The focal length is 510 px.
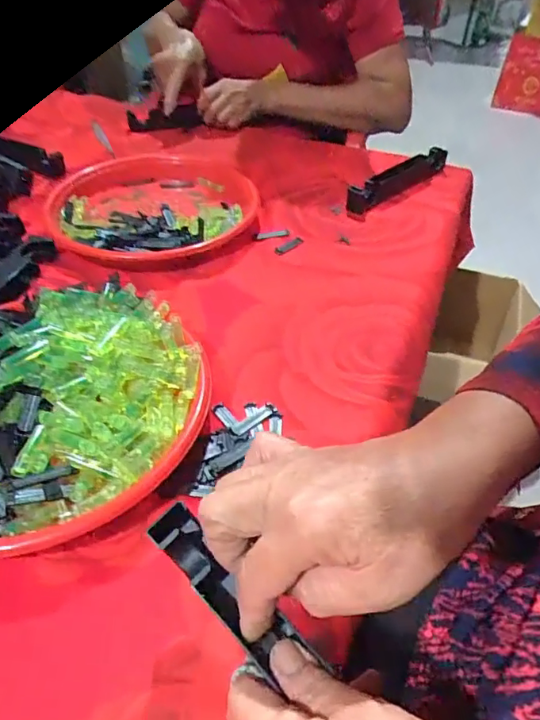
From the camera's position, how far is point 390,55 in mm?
953

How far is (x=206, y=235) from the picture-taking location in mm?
583

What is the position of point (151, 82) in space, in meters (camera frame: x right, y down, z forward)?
(-0.181, -0.423, 0.778)

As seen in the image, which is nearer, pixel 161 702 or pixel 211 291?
pixel 161 702

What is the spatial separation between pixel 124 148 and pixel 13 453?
0.62m

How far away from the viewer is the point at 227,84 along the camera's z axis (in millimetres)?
771

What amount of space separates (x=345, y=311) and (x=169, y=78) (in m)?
0.48

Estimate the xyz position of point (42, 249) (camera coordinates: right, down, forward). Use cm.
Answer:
(-24.4, -11.8, 54.6)

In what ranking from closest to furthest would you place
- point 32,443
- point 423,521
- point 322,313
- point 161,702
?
point 423,521 < point 161,702 < point 32,443 < point 322,313

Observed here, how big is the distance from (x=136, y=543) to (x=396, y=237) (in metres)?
0.46

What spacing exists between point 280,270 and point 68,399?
0.27 meters

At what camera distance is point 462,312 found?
4.170ft

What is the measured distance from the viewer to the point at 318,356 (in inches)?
18.48

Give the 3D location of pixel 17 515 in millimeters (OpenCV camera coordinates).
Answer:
(-163, 101, 330)

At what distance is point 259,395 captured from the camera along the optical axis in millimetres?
431

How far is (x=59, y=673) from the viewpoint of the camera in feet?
0.94

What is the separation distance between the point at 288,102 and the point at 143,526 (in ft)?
2.41

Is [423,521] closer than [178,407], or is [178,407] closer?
[423,521]

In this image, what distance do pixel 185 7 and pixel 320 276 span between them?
0.51 metres

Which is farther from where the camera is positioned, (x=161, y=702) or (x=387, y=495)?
(x=161, y=702)

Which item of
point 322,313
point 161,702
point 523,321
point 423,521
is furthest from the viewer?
point 523,321

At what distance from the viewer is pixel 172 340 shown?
0.42 meters

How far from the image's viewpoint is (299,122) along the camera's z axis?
81.7 centimetres
